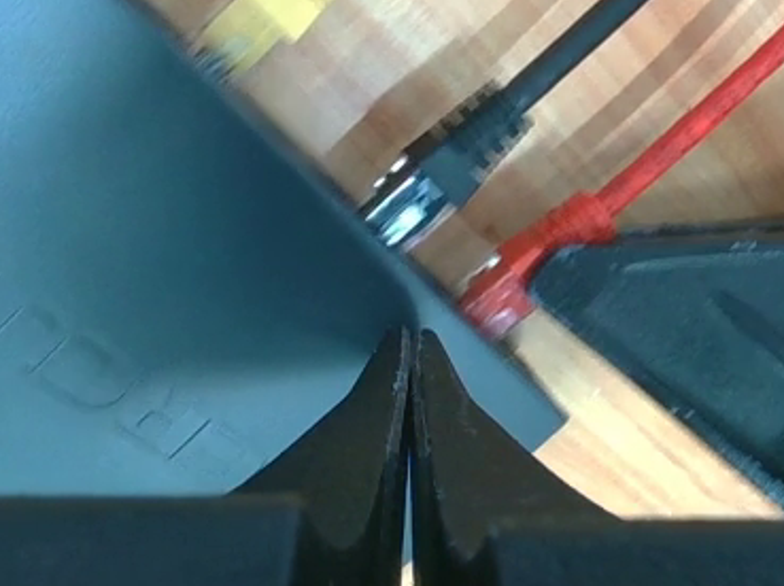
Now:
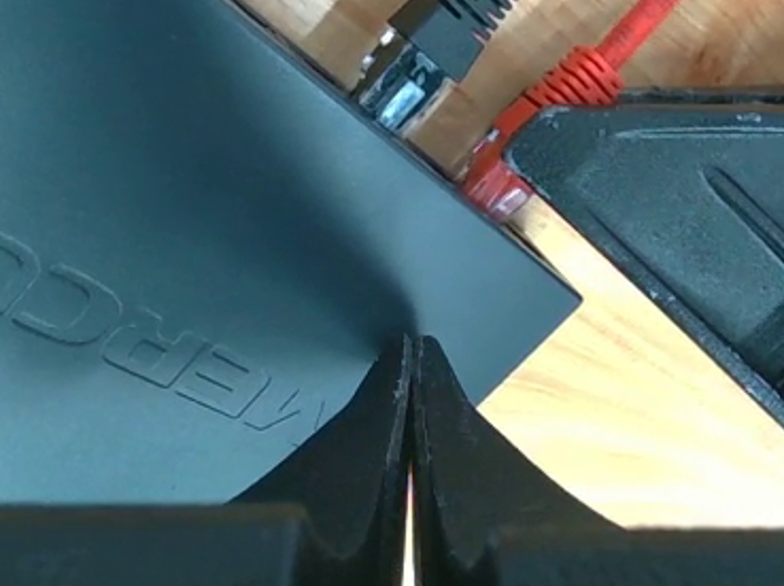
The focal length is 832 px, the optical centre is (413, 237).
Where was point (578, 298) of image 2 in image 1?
[563, 417]
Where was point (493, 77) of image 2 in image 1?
[495, 208]
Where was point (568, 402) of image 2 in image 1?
hidden
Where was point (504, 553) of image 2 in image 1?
on the gripper
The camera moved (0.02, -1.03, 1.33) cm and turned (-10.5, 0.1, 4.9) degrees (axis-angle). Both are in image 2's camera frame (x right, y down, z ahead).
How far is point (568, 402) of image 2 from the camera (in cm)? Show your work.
In image 1: hidden, so can't triangulate
Depth: about 21.8 cm
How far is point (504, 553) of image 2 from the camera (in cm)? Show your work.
In image 1: it moves with the camera, so can't triangulate
Depth: about 3.4 cm
